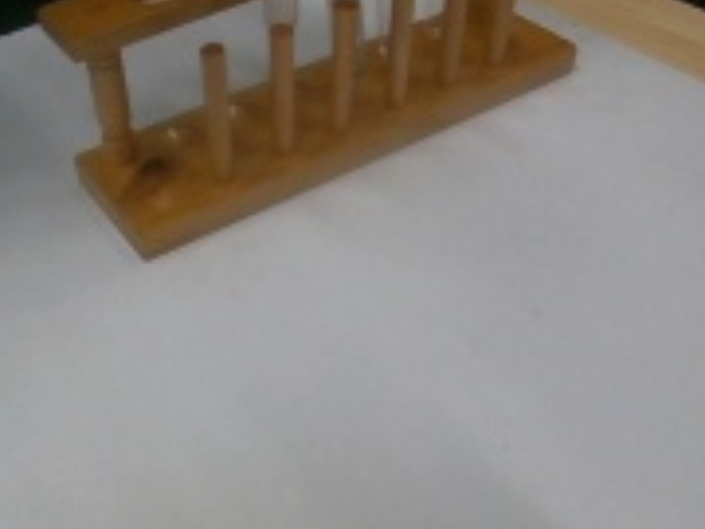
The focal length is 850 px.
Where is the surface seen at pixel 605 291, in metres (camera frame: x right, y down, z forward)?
(0.092, 0.011, 0.334)

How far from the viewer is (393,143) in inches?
15.48

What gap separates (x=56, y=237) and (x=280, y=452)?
0.147 metres

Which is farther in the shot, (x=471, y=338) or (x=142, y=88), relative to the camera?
(x=142, y=88)

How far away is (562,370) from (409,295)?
0.061 meters

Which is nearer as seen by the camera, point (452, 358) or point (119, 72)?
point (452, 358)

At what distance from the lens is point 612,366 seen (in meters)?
0.307

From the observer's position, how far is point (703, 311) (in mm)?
329

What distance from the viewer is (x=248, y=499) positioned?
0.857 ft

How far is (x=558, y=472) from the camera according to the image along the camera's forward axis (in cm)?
27.4

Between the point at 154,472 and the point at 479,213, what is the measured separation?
0.176 meters

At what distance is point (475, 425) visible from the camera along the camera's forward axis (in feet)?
0.941

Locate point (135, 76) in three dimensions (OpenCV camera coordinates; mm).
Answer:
(-115, -99, 445)

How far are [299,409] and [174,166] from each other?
13.1 centimetres

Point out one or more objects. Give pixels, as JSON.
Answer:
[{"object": "rack", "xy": [311, 72]}]

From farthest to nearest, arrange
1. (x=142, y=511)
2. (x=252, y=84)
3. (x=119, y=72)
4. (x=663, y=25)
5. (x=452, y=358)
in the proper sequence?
(x=663, y=25), (x=252, y=84), (x=119, y=72), (x=452, y=358), (x=142, y=511)

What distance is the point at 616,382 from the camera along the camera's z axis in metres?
0.302

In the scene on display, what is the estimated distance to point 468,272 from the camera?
0.341m
